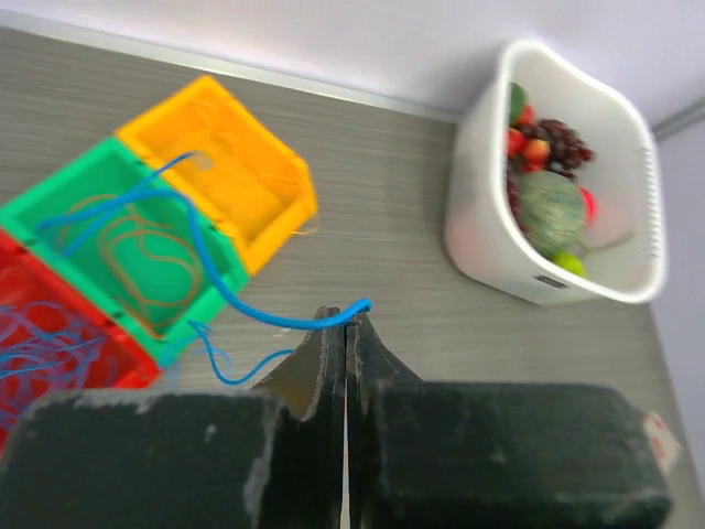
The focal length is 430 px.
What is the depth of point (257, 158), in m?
0.485
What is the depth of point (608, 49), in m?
0.619
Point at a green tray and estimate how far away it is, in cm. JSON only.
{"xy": [108, 170], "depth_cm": 40.6}
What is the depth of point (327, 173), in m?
0.570
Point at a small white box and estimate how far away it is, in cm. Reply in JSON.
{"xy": [488, 247], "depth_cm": 52.2}
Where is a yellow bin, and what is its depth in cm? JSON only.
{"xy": [256, 192], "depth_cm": 51.4}
